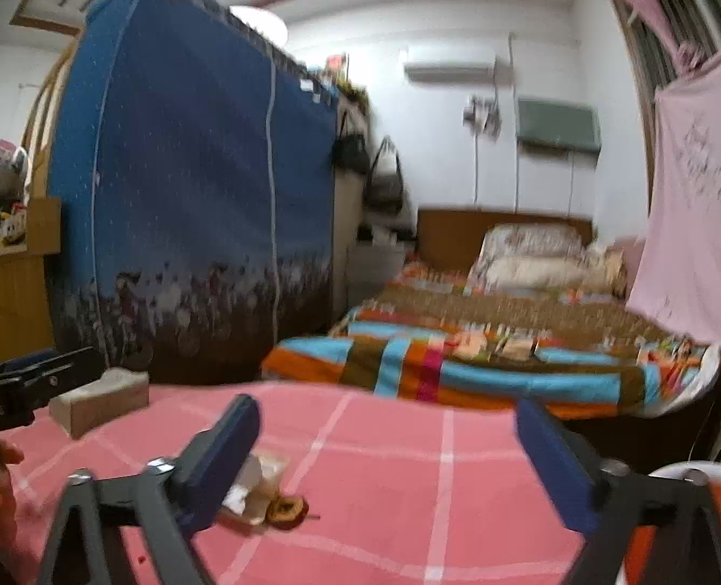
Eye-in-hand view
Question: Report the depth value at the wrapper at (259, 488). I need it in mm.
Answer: 171 millimeters

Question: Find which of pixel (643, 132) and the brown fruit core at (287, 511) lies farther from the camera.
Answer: pixel (643, 132)

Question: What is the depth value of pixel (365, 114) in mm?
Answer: 2547 millimeters

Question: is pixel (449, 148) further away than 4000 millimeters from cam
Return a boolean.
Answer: false

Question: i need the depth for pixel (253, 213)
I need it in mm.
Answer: 1188 millimeters

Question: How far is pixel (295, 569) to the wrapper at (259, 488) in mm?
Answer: 59 millimeters

